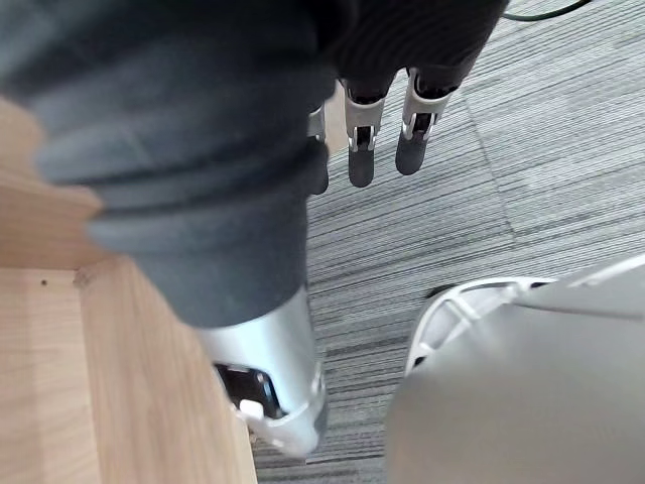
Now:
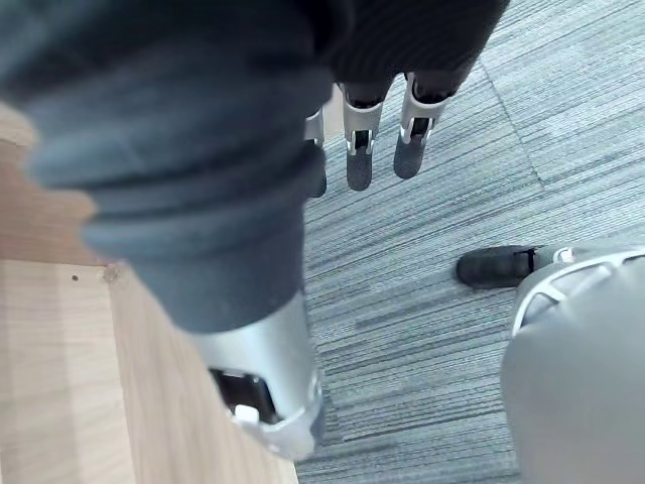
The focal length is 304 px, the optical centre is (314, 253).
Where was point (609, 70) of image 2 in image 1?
[590, 127]
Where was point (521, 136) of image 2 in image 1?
[499, 185]
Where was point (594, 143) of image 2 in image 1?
[568, 200]
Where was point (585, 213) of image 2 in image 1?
[552, 268]
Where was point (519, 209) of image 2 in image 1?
[490, 257]
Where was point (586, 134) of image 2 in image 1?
[561, 190]
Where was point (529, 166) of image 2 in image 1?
[503, 216]
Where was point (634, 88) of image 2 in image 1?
[612, 148]
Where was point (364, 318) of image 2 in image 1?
[334, 347]
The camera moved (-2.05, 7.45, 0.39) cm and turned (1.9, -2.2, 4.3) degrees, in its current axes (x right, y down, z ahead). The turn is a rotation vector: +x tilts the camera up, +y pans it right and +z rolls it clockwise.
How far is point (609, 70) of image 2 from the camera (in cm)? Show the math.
In image 1: (590, 127)
Lens distortion: too large to triangulate
Depth ≈ 48.8 cm
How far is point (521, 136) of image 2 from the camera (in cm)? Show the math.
In image 1: (499, 185)
Lens distortion: small
With the camera's turn undone = (499, 185) rotated by (-1.9, 2.2, -4.3) degrees = (508, 180)
Disparity in y = 180 - 136 = 44 px
Pixels from centre = 180 - 253 = -73 px
Depth = (focal length * move down - pixels from centre * move ahead) / disparity = (304 * 7.45 - (-73) * 0.39) / 44 = (2264.8 - (-28.47)) / 44 = 2293.27 / 44 = 52.1 cm
